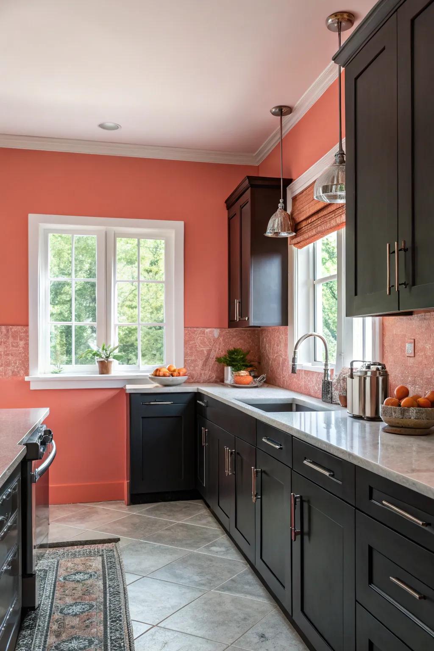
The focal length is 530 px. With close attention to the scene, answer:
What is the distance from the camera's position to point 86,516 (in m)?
3.88

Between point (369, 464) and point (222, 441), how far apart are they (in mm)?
1921

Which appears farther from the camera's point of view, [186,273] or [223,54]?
[186,273]

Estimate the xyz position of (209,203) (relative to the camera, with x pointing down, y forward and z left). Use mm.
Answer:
(-1085, 4668, 70)

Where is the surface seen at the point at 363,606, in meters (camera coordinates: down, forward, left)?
(0.85, 1.60, -0.45)

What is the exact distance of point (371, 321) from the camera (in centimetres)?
276

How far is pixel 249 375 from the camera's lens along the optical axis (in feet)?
13.6

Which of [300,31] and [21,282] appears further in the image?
[21,282]

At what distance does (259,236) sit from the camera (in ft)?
13.0

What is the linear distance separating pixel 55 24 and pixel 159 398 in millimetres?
2525

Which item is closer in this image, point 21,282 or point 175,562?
point 175,562

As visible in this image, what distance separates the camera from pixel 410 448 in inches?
69.1

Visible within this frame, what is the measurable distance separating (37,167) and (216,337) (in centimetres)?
205

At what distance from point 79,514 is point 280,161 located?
3089 mm

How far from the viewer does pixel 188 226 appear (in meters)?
4.61

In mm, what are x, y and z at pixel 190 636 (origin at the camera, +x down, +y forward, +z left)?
(1337, 2260, 114)

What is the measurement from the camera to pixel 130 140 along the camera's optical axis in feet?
14.3

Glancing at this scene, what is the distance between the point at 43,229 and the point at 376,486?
3631 mm

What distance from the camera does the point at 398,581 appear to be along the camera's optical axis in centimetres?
141

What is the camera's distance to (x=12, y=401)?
420 centimetres

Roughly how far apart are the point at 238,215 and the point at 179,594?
283cm
